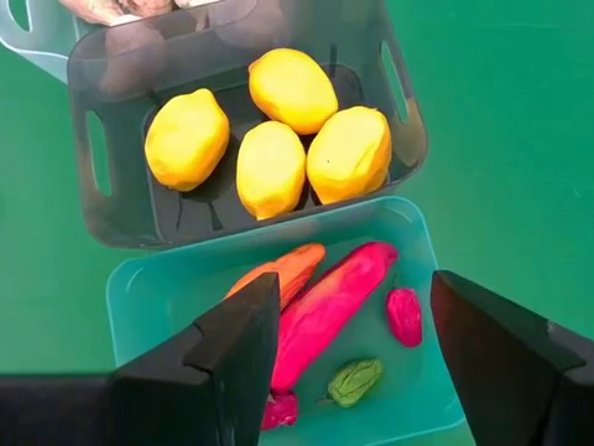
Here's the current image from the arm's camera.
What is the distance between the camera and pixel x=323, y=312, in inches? 9.9
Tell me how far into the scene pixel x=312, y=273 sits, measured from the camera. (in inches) 10.9
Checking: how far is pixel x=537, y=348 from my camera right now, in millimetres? 63
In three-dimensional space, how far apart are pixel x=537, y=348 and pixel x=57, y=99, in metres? 0.409
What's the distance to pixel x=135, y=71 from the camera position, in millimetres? 311
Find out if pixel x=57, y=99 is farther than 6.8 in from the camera yep
